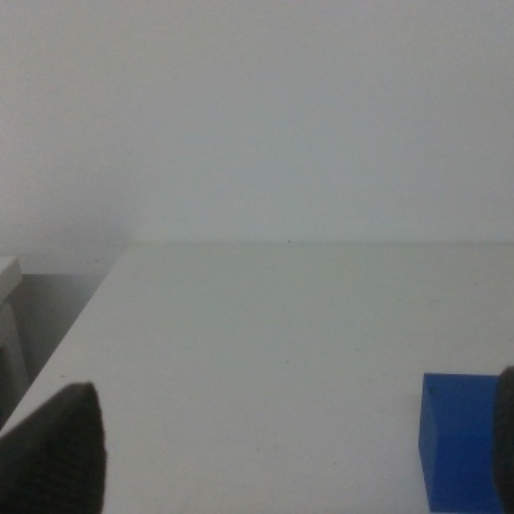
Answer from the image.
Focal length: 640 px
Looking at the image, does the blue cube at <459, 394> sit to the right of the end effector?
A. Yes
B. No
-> A
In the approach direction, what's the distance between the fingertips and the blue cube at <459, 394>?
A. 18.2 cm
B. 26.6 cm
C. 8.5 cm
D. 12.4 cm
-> A
